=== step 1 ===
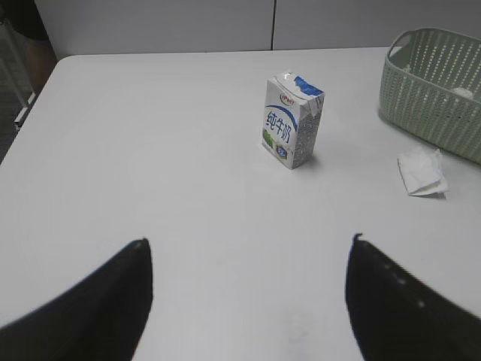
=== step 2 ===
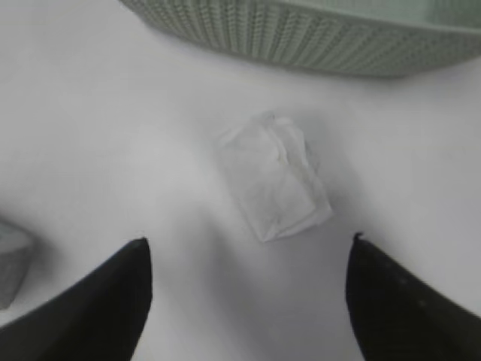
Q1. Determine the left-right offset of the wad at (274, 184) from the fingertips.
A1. Right by 14 millimetres

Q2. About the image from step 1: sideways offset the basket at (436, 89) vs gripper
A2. Right by 233 millimetres

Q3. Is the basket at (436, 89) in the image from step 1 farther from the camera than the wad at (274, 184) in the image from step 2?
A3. Yes

